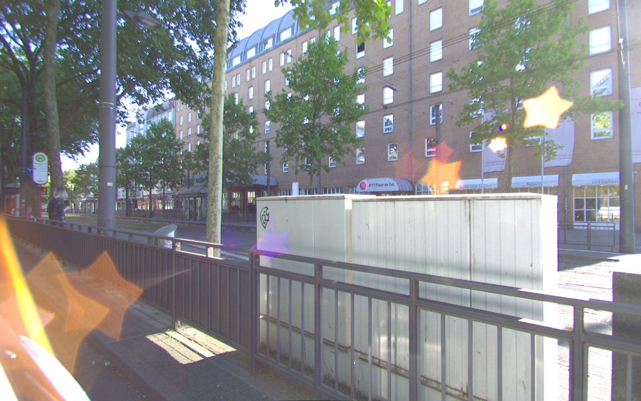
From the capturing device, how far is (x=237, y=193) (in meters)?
51.0

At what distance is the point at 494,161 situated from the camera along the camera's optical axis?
21.8 m

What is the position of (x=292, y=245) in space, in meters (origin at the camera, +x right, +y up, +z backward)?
(-0.98, -1.88, -14.07)

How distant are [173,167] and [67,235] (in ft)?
115

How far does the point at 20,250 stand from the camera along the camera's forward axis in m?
10.6

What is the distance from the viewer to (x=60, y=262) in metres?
8.14

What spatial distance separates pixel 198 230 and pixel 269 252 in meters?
15.1

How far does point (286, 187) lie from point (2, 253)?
3351 centimetres

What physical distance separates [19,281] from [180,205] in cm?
6122

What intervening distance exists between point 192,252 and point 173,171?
35.5 meters

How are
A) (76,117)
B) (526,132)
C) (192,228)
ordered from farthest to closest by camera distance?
(192,228) → (76,117) → (526,132)

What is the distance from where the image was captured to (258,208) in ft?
10.1

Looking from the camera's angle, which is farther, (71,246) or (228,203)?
(228,203)

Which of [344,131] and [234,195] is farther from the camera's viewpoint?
[234,195]

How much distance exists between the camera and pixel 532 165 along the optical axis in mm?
24334

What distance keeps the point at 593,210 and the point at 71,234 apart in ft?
92.1

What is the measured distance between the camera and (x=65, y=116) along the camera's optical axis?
2230 cm

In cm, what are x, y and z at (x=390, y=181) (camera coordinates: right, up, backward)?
(659, 151, -2920)

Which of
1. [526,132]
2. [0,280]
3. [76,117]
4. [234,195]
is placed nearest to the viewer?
[0,280]

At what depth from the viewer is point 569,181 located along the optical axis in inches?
899

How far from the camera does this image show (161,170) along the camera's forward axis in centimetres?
3908

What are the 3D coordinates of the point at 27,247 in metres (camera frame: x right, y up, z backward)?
(-9.60, -1.55, -11.10)

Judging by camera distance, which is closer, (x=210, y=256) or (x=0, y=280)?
(x=0, y=280)
